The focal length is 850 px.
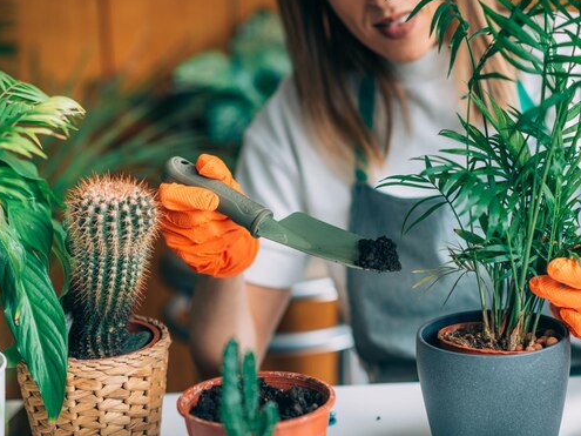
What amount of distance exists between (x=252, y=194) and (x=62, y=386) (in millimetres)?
828

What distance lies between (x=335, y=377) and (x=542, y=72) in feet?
4.67

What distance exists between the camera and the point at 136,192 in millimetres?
949

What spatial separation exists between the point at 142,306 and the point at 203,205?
1.81 meters

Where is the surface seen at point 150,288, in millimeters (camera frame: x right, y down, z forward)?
(-468, 236, 2844)

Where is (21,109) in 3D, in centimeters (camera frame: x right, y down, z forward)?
(-29, -12, 93)

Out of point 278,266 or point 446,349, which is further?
point 278,266

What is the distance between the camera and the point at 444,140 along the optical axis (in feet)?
5.29

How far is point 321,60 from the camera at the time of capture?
1645 mm

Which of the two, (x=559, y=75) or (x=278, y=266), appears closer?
(x=559, y=75)

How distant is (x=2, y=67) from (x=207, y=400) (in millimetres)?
2177

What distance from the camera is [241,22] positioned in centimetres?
288

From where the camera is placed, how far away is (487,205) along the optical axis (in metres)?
0.88

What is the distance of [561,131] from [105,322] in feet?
1.82

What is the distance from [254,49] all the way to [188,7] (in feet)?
1.14

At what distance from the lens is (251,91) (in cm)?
255

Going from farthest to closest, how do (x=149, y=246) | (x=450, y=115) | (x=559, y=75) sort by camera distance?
(x=450, y=115)
(x=149, y=246)
(x=559, y=75)

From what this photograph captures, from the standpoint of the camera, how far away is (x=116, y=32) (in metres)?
2.85

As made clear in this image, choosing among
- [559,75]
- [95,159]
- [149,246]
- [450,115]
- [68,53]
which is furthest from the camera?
[68,53]

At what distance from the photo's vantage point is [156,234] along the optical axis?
1.02m

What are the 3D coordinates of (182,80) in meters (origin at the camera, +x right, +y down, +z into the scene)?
(-0.34, -0.43, 2.68)

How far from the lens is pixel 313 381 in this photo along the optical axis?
0.96 metres

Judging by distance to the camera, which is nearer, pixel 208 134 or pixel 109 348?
pixel 109 348
